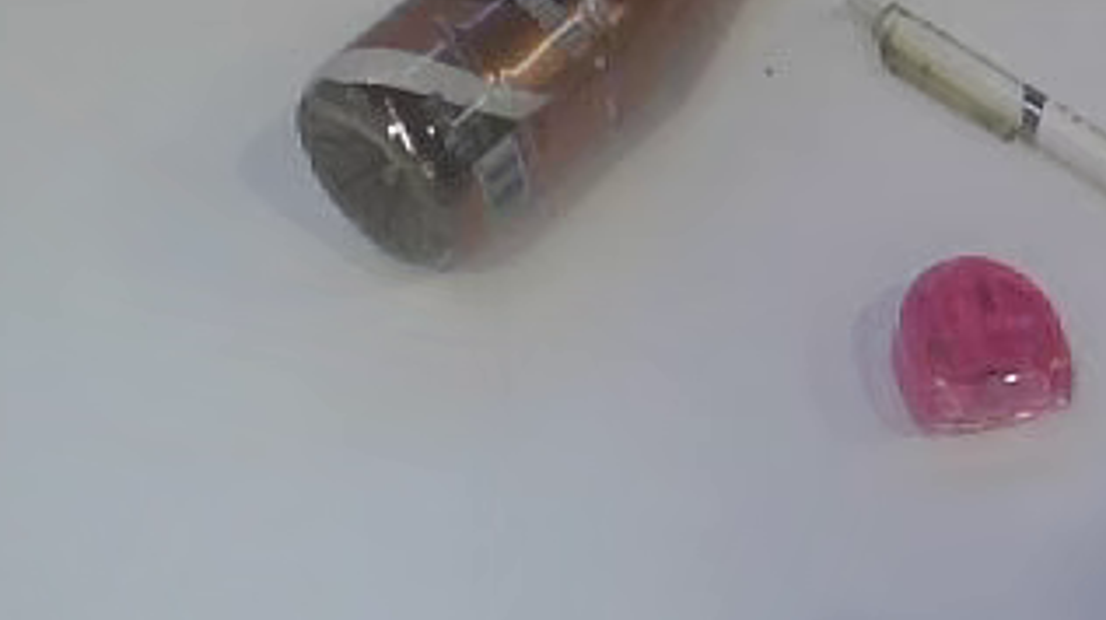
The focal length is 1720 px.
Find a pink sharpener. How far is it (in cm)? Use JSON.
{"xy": [981, 338], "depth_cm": 40.6}
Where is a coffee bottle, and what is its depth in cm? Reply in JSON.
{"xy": [526, 29], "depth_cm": 41.4}
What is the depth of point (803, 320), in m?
0.431
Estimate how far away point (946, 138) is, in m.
0.455
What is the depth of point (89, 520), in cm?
42.1
